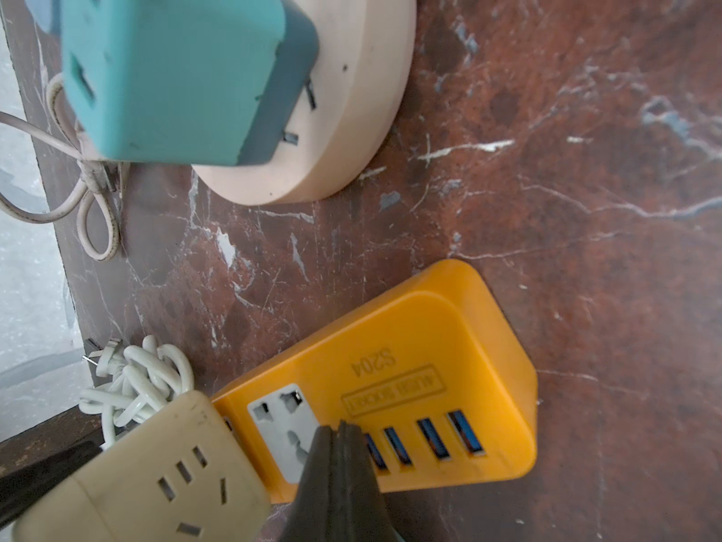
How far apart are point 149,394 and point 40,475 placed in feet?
0.407

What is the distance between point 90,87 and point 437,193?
93 millimetres

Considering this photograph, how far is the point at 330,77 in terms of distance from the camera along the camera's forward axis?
0.262 feet

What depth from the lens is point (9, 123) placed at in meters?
0.199

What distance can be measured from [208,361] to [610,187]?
23.0 centimetres

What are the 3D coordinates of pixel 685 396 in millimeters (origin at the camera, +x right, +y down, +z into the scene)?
(80, 29, 81)

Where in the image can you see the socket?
(414,371)

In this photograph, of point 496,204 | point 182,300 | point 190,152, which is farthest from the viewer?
point 182,300

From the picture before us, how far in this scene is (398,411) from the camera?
0.279 ft

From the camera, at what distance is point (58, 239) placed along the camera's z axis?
0.356 metres

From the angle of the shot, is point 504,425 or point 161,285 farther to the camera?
point 161,285

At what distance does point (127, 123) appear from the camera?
5.8 centimetres

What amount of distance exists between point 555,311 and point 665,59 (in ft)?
0.193

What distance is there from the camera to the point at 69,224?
1.058ft

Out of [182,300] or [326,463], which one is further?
[182,300]

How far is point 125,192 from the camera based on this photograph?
8.91 inches

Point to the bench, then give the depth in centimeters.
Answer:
(564, 188), 8.4 centimeters

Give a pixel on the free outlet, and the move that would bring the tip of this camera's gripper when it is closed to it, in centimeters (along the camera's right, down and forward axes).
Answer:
(284, 422), offset (-2.1, 0.0, 1.1)

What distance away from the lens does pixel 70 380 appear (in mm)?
421

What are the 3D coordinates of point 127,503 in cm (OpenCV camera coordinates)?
(-7.1, 6.6, 8.7)
